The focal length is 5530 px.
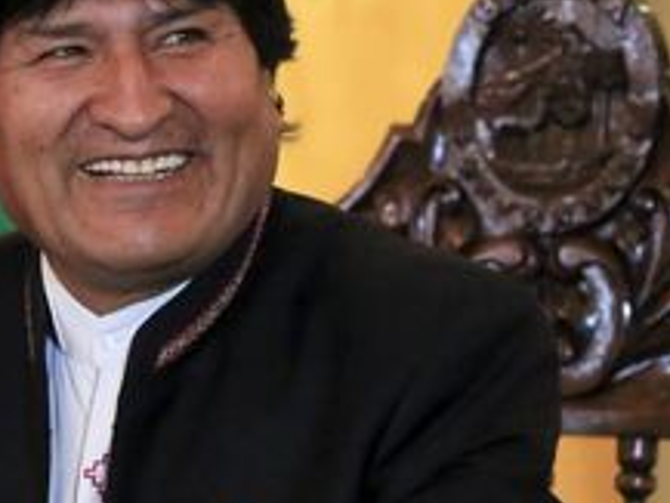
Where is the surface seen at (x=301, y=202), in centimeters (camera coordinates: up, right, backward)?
(4, -3, -408)

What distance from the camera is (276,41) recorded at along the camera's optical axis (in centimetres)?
383

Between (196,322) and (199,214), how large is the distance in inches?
3.8

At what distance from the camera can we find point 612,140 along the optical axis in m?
4.34

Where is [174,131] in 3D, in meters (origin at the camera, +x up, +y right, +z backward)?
(0.08, -0.11, -3.71)

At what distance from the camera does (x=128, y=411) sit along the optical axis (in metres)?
3.75

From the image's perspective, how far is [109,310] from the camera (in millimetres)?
3898

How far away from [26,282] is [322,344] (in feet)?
1.02

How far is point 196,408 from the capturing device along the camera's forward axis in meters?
3.77

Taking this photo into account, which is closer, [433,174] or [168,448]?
[168,448]

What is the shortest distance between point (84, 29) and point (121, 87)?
0.05 metres

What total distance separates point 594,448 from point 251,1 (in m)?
2.07

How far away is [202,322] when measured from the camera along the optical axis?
3.83 meters

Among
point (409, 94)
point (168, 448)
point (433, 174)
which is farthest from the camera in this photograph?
point (409, 94)

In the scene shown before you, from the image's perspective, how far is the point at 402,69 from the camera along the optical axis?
658 cm

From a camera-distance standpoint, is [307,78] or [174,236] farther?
[307,78]

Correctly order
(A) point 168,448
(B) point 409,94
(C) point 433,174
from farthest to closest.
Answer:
(B) point 409,94 > (C) point 433,174 > (A) point 168,448

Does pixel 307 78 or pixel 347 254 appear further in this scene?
pixel 307 78

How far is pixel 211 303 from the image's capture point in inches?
151

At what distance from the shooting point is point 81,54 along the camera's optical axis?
372 cm

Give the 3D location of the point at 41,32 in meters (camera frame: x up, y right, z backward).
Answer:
(0.15, -0.20, -3.70)

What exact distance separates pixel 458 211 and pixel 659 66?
0.26 meters

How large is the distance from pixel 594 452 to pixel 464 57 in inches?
53.4
